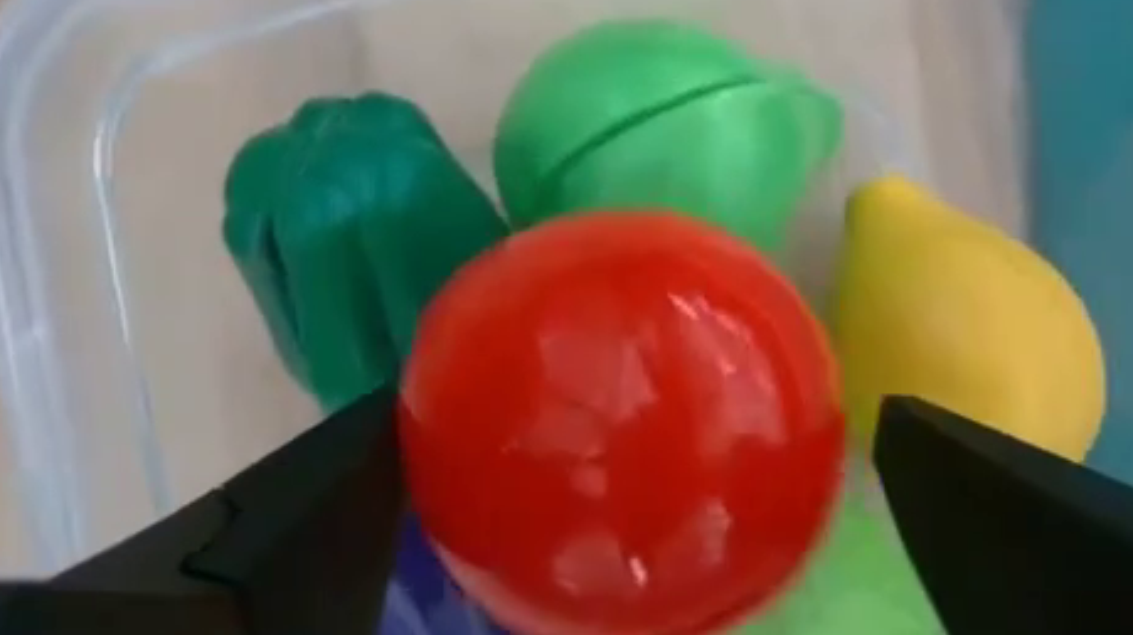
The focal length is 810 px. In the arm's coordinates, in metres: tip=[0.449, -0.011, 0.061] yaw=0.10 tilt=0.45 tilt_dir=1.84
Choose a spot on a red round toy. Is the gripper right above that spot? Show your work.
Red round toy: pixel (619, 422)
Going straight down, the gripper lands at: (639, 427)
Error right in the picture ≈ -0.003 m
Error up in the picture ≈ 0.003 m
Picture right, in the arm's axes = (cos(yaw), sin(yaw)) = (cos(0.10), sin(0.10)) = (0.995, 0.100)
Picture up, in the arm's axes = (-sin(yaw), cos(yaw)) = (-0.100, 0.995)
Move = error right × picture right + error up × picture up = -0.003 × (0.995, 0.100) + 0.003 × (-0.100, 0.995) = (-0.003, 0.003) m
Target = tip + move = (0.449, -0.011) + (-0.003, 0.003) = (0.446, -0.008) m
Length of the move = √((-0.003)² + 0.003²) = 0.004 m
Lined up (within 0.02 m)? 0.004 < 0.02, so yes
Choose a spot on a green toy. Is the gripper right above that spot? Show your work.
Green toy: pixel (336, 237)
Going straight down, the gripper lands at: (639, 427)
Error right in the picture ≈ -0.042 m
Error up in the picture ≈ 0.026 m
Picture right, in the arm's axes = (cos(yaw), sin(yaw)) = (cos(0.10), sin(0.10)) = (0.995, 0.100)
Picture up, in the arm's axes = (-sin(yaw), cos(yaw)) = (-0.100, 0.995)
Move = error right × picture right + error up × picture up = -0.042 × (0.995, 0.100) + 0.026 × (-0.100, 0.995) = (-0.044, 0.022) m
Target = tip + move = (0.449, -0.011) + (-0.044, 0.022) = (0.405, 0.011) m
Length of the move = √((-0.044)² + 0.022²) = 0.049 m
Lined up (within 0.02 m)? 0.049 ≥ 0.02, so no
